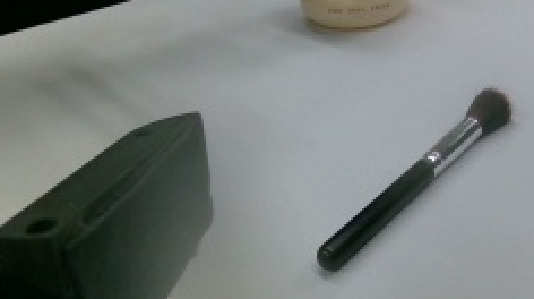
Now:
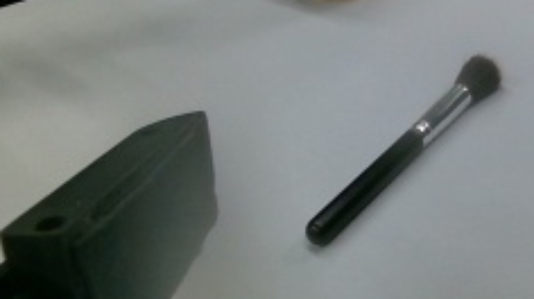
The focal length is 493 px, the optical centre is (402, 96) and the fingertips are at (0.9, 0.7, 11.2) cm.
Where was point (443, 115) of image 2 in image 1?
[454, 146]
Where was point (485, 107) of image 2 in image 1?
[495, 139]
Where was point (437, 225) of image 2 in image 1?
[447, 253]
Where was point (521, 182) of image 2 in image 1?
[530, 214]
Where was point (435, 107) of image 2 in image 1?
[446, 138]
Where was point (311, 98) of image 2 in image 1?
[323, 126]
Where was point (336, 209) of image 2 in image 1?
[347, 235]
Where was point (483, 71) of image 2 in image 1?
[493, 104]
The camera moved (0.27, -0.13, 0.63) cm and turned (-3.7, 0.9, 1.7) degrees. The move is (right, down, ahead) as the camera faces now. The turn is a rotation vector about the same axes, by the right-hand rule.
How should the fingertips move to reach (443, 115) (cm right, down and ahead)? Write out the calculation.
In image 1: (454, 146)
Lens distortion: small
Corrected for the turn = (454, 146) rotated by (3.7, -0.9, -1.7) degrees = (447, 113)
Disparity in x = 447 - 443 = 4 px, too small to triangulate
Depth: about 25.9 cm
Right of the camera = (x - centre x) * depth / focal length = (443 - 402) * 25.9 / 493 = 2.2 cm
Down from the camera = (y - centre y) * depth / focal length = (115 - 96) * 25.9 / 493 = 1.0 cm
Offset = (right, down, depth) - fingertips = (2.2, 1.0, 25.9) - (0.9, 0.7, 11.2) = (1.3, 0.3, 14.7) cm
Between the fingers? no
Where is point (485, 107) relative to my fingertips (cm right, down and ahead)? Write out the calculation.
In image 1: (495, 139)
Lens distortion: small
Corrected for the turn = (495, 139) rotated by (3.7, -0.9, -1.7) degrees = (487, 104)
Disparity in y = 104 - 107 = -3 px, too small to triangulate
Depth: about 27.7 cm
Right of the camera = (x - centre x) * depth / focal length = (485 - 402) * 27.7 / 493 = 4.7 cm
Down from the camera = (y - centre y) * depth / focal length = (107 - 96) * 27.7 / 493 = 0.6 cm
Offset = (right, down, depth) - fingertips = (4.7, 0.6, 27.7) - (0.9, 0.7, 11.2) = (3.8, -0.1, 16.5) cm
Between the fingers? no
